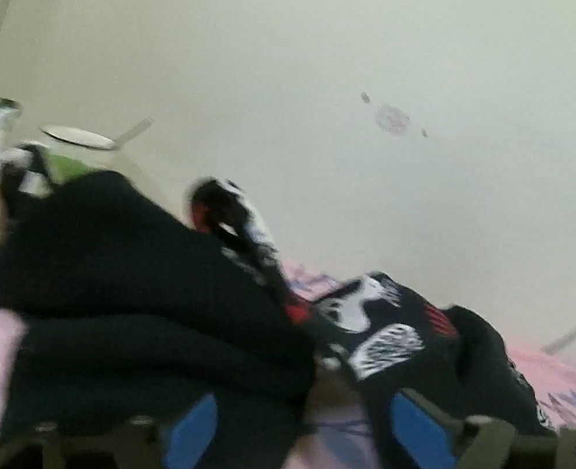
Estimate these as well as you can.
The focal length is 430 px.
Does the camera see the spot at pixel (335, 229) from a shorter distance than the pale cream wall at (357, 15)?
No
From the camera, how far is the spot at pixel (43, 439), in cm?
It's about 7.8 cm away.
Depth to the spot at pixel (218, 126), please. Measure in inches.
It's 20.5 in away.
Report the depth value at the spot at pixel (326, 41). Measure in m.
Roughly 0.477 m from the viewpoint.
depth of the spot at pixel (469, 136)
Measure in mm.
It's roughly 501 mm from the lens.
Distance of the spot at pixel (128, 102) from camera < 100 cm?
Yes
